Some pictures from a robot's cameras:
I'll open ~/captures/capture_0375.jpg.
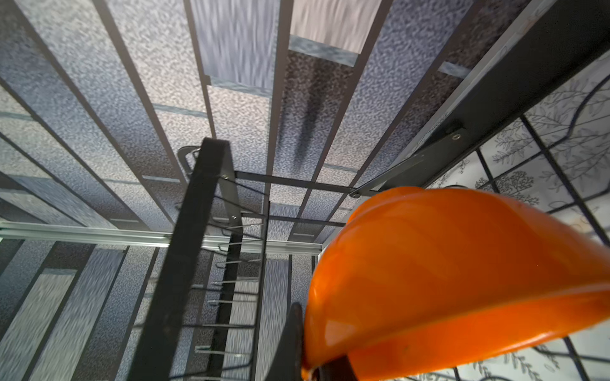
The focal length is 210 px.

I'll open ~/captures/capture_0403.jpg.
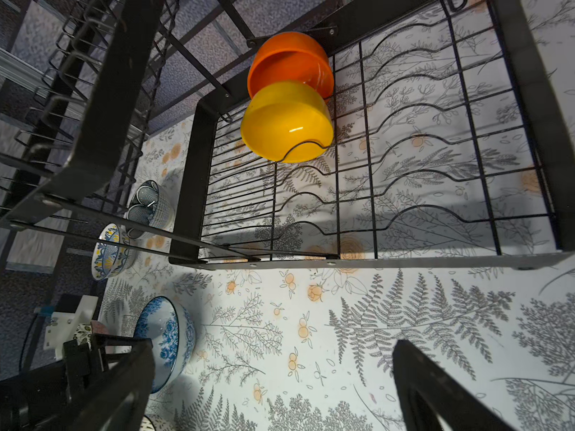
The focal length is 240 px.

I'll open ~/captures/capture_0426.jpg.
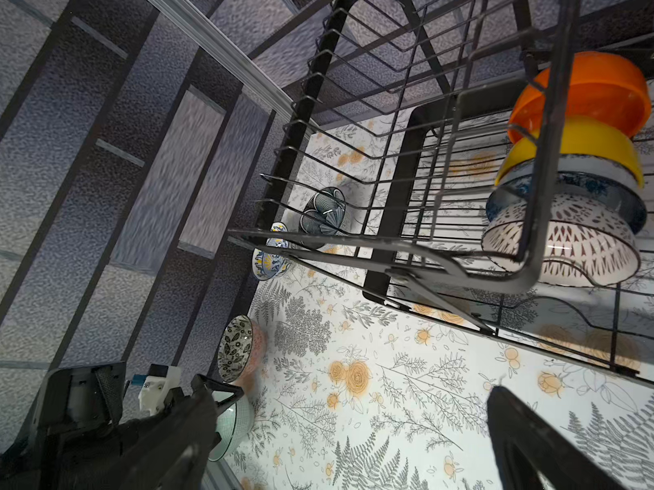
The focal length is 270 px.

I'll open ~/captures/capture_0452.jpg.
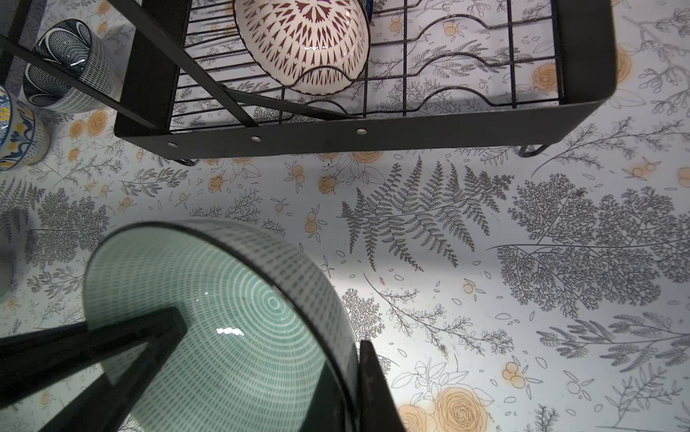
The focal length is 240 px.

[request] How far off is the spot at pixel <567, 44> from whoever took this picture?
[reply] 191 millimetres.
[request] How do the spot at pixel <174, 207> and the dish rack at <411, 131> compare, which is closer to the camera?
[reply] The dish rack at <411, 131>.
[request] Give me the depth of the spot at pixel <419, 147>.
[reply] 210 millimetres.
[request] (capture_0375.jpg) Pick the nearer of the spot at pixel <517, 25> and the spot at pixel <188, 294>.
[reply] The spot at pixel <188, 294>.
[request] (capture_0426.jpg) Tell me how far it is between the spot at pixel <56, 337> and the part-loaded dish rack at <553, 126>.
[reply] 687 millimetres.
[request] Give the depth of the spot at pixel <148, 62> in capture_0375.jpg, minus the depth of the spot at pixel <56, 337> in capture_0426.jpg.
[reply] -237 millimetres.
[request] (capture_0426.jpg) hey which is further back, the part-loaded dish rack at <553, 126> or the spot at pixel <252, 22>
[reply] The spot at pixel <252, 22>.
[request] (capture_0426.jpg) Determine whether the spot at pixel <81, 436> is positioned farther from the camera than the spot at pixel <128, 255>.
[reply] No.
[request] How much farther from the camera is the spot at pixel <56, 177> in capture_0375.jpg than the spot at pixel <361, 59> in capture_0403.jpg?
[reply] 119 millimetres.
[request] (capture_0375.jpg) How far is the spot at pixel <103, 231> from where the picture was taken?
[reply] 663 millimetres.
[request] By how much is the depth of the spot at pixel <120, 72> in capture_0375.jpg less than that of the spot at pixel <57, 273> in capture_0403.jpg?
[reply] 264 millimetres.
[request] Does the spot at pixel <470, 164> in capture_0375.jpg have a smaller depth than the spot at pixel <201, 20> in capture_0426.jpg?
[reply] Yes.
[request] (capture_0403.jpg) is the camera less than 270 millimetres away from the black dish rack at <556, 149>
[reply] Yes.
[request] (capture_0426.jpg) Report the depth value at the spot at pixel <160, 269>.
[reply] 580 millimetres.
